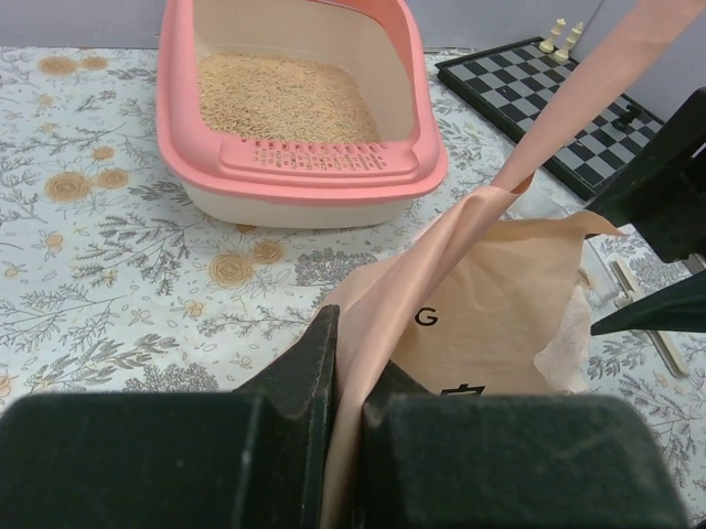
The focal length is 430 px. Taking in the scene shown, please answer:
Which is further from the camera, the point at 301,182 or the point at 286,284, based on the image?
the point at 286,284

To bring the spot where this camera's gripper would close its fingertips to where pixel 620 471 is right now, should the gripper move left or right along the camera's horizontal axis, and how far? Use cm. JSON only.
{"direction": "right", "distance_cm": 2.1}

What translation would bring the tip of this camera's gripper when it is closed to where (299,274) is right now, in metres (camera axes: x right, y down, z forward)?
(-0.042, -0.012, 0.272)

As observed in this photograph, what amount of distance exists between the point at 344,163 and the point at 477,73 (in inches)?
16.79

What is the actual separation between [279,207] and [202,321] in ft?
0.396

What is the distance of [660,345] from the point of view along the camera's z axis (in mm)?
470

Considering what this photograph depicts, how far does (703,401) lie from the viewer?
0.443m

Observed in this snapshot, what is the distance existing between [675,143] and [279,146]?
0.289m

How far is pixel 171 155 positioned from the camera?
1.182 feet

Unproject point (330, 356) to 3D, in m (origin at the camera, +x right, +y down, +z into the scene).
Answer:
(-0.003, 0.020, 0.099)

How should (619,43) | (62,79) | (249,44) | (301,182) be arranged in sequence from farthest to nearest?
(249,44) → (62,79) → (301,182) → (619,43)

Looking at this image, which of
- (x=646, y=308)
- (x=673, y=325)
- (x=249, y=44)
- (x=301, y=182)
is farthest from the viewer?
(x=249, y=44)

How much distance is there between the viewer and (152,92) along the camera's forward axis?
1.719 ft

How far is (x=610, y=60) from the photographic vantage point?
0.268 ft

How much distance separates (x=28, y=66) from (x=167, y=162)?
0.303 m

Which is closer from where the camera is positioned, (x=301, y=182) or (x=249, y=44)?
(x=301, y=182)

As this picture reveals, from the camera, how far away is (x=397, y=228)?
484 millimetres

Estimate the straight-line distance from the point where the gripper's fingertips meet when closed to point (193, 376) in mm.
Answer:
239

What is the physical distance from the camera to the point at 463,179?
0.560 metres

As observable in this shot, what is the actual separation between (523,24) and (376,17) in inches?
16.31

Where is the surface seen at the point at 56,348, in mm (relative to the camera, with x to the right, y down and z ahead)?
(-224, 62, 333)

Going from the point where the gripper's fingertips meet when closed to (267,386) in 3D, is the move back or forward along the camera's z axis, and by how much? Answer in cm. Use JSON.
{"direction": "back", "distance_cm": 6.6}

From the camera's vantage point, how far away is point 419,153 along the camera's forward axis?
1.325 feet

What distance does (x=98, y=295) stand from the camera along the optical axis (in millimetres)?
364

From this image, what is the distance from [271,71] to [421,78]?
0.240 metres

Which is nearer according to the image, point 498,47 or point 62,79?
point 62,79

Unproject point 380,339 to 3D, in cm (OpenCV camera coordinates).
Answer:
(0.7, 1.4, 8.7)
